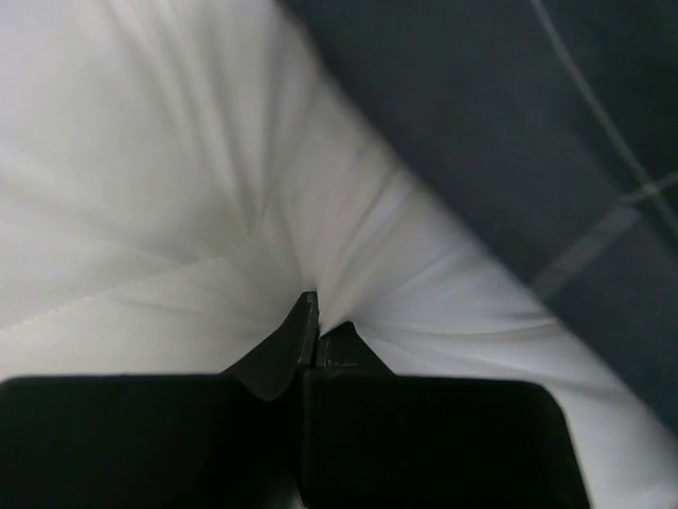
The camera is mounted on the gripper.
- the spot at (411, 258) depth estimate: 6 in
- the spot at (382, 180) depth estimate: 6 in
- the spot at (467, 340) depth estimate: 7 in
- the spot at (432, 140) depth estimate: 6 in
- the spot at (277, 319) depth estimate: 7 in
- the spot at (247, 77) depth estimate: 6 in
